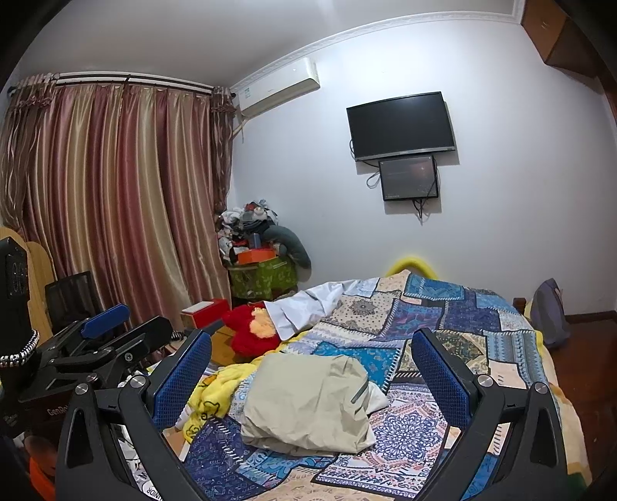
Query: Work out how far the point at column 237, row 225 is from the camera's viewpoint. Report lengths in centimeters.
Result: 213.4 cm
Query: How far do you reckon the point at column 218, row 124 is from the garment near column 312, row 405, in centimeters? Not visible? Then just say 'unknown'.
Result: 253.9 cm
